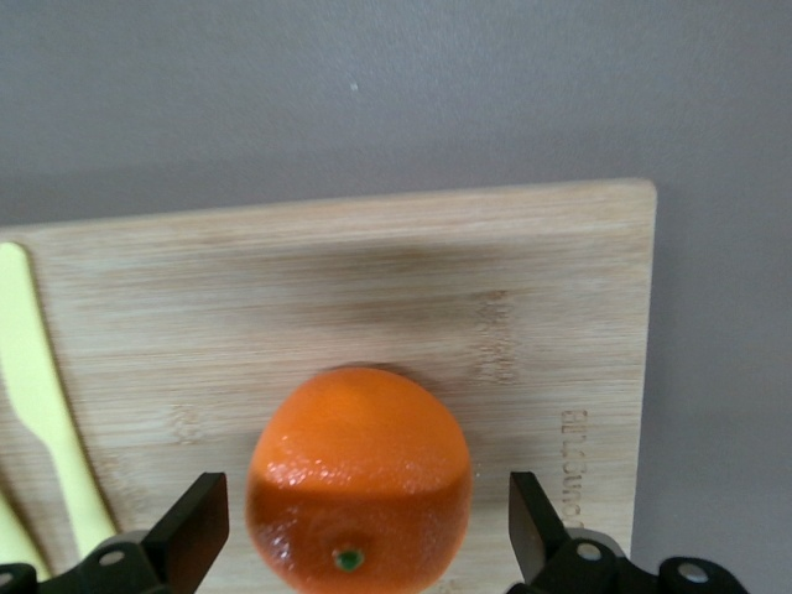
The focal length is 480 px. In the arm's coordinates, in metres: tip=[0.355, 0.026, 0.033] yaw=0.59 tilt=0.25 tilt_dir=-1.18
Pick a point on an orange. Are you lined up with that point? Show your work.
Orange: pixel (359, 477)
Where the gripper would land: (369, 483)
Gap right in the image ≈ 0.001 m
Gap up in the image ≈ 0.023 m
Image right, in the arm's axes = (cos(yaw), sin(yaw)) = (cos(0.59), sin(0.59)) = (0.831, 0.556)
Image up, in the arm's axes = (-sin(yaw), cos(yaw)) = (-0.556, 0.831)
Move = gap right × image right + gap up × image up = 0.001 × (0.831, 0.556) + 0.023 × (-0.556, 0.831) = (-0.012, 0.020) m
Goal = tip + move = (0.355, 0.026) + (-0.012, 0.020) = (0.343, 0.046) m
Length of the move = √((-0.012)² + 0.020²) = 0.023 m
Lined up (within 0.02 m)? 0.023 ≥ 0.02, so no
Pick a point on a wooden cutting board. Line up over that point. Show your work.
Wooden cutting board: pixel (371, 322)
Where the gripper would land: (369, 483)
Gap right in the image ≈ 0.000 m
Gap up in the image ≈ 0.050 m
Image right, in the arm's axes = (cos(yaw), sin(yaw)) = (cos(0.59), sin(0.59)) = (0.831, 0.556)
Image up, in the arm's axes = (-sin(yaw), cos(yaw)) = (-0.556, 0.831)
Move = gap right × image right + gap up × image up = 0.000 × (0.831, 0.556) + 0.050 × (-0.556, 0.831) = (-0.028, 0.042) m
Goal = tip + move = (0.355, 0.026) + (-0.028, 0.042) = (0.327, 0.068) m
Length of the move = √((-0.028)² + 0.042²) = 0.050 m
Lined up before moving (within 0.02 m)? 0.050 ≥ 0.02, so no
